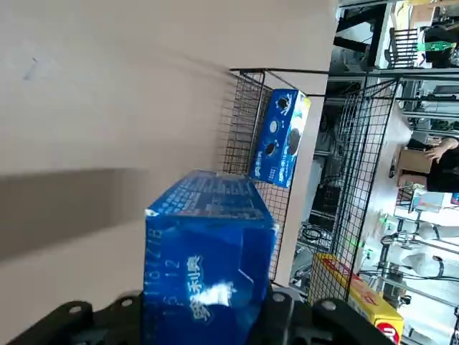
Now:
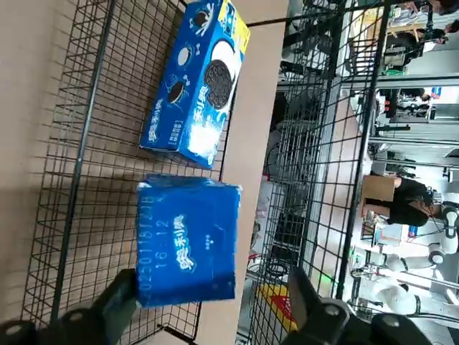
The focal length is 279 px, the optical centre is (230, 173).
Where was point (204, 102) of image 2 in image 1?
[286, 154]
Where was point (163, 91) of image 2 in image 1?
[261, 146]
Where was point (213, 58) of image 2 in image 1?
[291, 128]
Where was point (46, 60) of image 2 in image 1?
[217, 148]
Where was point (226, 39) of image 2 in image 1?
[298, 115]
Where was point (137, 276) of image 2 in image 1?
on the gripper
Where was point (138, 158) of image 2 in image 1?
hidden
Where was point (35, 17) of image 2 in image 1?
[215, 131]
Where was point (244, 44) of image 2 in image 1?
[307, 111]
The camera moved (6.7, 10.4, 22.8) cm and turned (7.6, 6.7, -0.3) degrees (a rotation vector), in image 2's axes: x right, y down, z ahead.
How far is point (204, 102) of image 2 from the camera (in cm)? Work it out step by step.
Same point in image 1: (286, 154)
Lens distortion: small
Without the rotation = (286, 154) rotated by (-7.6, -6.7, 0.3) degrees = (253, 191)
Shift in y = 191 - 102 = 89 px
Pixels from centre = 191 - 173 = 18 px
Depth = (focal length * move down - pixels from centre * move ahead) / shift = (279 * 10.4 - 18 * 22.8) / 89 = (2901.6 - 410.4) / 89 = 2491.2 / 89 = 28.0 cm
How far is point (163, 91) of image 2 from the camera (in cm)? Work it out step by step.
Same point in image 1: (261, 146)
Lens distortion: small
Without the rotation = (261, 146) rotated by (-7.6, -6.7, 0.3) degrees = (228, 183)
Shift in y = 183 - 91 = 92 px
Pixels from centre = 183 - 173 = 10 px
Depth = (focal length * move down - pixels from centre * move ahead) / shift = (279 * 10.4 - 10 * 22.8) / 92 = (2901.6 - 228) / 92 = 2673.6 / 92 = 29.1 cm
